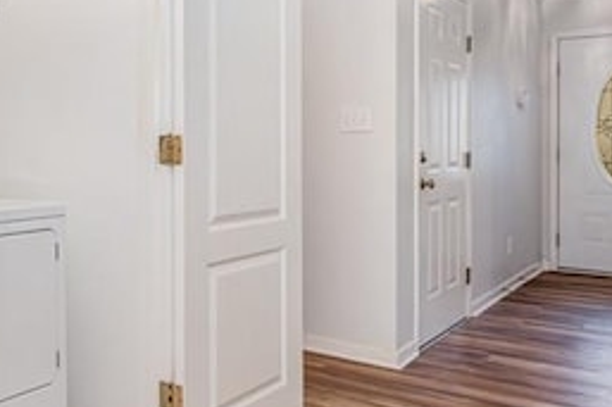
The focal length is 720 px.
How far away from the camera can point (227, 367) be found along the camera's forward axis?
2.33m

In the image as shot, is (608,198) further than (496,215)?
Yes

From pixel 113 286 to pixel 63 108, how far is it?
642mm

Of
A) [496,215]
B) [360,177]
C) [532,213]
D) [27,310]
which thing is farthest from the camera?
[532,213]

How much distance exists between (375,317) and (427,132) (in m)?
1.05

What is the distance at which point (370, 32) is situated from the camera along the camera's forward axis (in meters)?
3.70

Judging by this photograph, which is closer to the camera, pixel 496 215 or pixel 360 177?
pixel 360 177

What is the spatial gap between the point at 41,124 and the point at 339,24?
1866mm

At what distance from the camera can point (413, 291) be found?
3.93 meters

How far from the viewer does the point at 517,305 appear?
5.24 meters

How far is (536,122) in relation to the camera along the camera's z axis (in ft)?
21.2

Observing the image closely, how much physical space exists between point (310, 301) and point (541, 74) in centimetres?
357

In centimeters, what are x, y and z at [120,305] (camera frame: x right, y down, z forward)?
(-63, 34, 235)

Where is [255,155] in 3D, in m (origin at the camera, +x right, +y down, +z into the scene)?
(-0.18, -0.16, 2.42)

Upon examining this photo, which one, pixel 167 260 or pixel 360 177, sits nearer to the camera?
pixel 167 260

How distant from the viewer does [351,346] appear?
3853 millimetres

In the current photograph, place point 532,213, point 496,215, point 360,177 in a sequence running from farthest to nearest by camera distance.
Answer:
point 532,213 > point 496,215 > point 360,177

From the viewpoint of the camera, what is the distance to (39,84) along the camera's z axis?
2.41 metres

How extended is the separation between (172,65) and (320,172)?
1938mm

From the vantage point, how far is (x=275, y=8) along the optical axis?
250cm

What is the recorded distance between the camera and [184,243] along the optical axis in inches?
82.4

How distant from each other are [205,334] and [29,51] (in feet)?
3.89

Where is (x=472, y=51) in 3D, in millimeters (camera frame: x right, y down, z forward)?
(997, -970, 4784)
